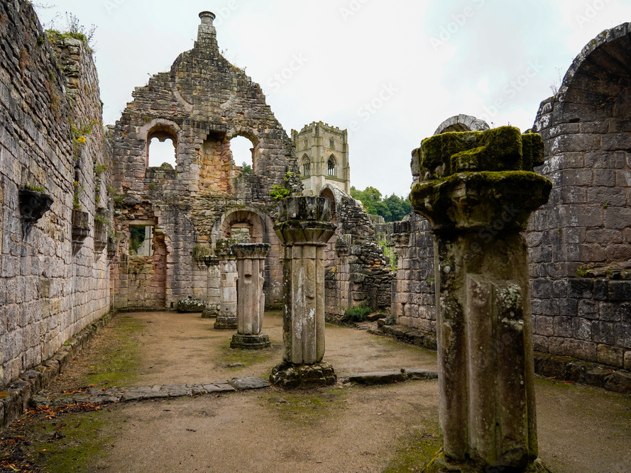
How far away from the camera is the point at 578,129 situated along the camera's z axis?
21.6 feet

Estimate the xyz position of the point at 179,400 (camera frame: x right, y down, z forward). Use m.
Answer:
(-1.57, 1.89, 5.20)

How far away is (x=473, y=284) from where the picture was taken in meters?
2.55

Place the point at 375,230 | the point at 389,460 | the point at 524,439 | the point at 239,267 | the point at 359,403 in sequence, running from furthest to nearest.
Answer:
the point at 375,230 > the point at 239,267 > the point at 359,403 > the point at 389,460 > the point at 524,439

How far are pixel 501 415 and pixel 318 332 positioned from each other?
12.3 feet

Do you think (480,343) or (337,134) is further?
(337,134)

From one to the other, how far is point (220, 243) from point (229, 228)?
20.8 ft

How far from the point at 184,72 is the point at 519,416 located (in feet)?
61.0

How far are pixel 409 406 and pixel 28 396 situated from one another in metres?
4.06

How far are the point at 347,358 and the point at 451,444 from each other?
5352 millimetres

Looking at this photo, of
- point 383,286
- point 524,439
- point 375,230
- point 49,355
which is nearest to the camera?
point 524,439

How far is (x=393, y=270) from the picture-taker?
13.9 metres

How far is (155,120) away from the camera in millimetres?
17496

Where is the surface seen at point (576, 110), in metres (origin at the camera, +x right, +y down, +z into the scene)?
(3.78, -1.82, 6.63)

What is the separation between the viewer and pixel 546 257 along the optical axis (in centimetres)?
668

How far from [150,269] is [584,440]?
53.1ft

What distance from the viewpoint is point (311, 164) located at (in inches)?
2096

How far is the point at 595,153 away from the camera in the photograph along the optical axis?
6.52 metres

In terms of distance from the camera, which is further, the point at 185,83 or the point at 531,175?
the point at 185,83

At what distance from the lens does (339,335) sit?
10.8 meters

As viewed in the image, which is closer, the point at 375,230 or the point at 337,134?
the point at 375,230

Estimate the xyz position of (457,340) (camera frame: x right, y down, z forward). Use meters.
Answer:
(0.81, 0.59, 2.61)

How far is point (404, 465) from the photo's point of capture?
341 cm
